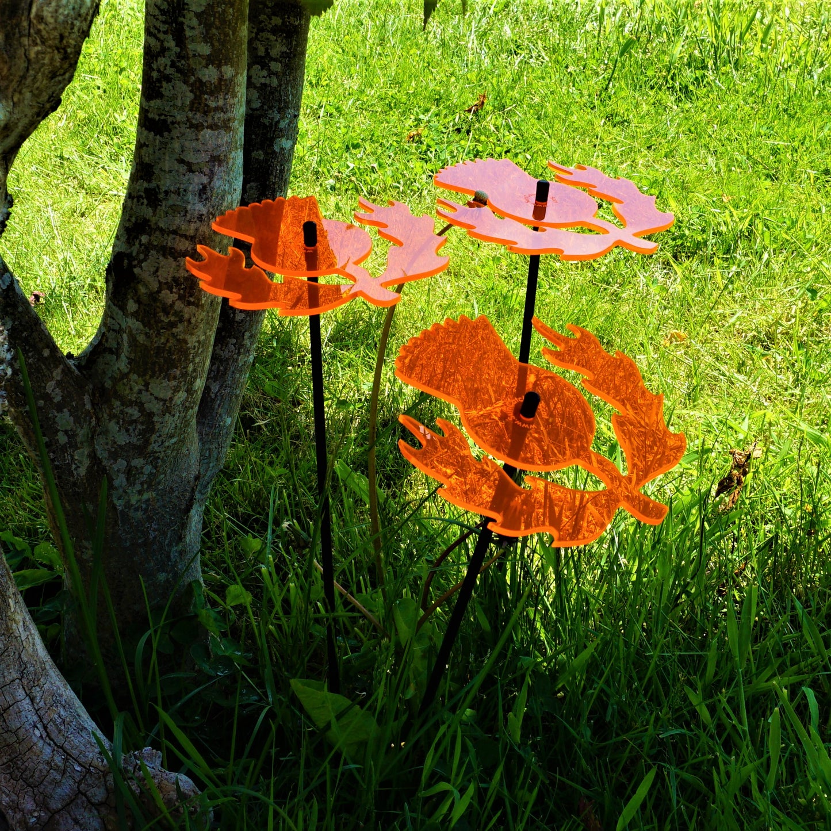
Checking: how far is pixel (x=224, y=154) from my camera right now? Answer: Approximately 88.2 cm.
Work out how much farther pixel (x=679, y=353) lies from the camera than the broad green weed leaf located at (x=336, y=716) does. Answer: Approximately 61.1 cm.
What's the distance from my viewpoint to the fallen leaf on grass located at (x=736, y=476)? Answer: Approximately 119.0 cm.
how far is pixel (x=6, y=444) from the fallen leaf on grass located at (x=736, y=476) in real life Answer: Approximately 73.4 cm.
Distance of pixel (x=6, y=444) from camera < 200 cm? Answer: Yep.
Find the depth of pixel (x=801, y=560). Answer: Approximately 113.4 cm.
